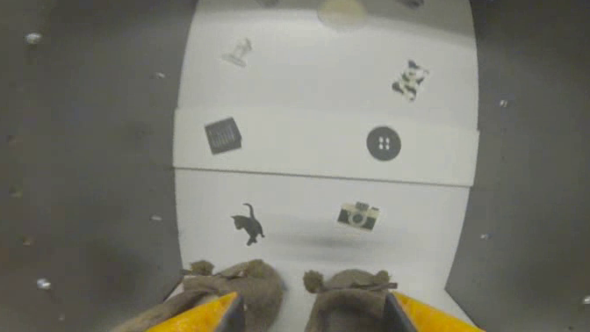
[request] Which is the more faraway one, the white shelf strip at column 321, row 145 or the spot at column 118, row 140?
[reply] white shelf strip at column 321, row 145
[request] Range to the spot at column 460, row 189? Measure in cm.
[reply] 27.9
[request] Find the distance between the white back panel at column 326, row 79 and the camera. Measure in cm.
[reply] 27.8
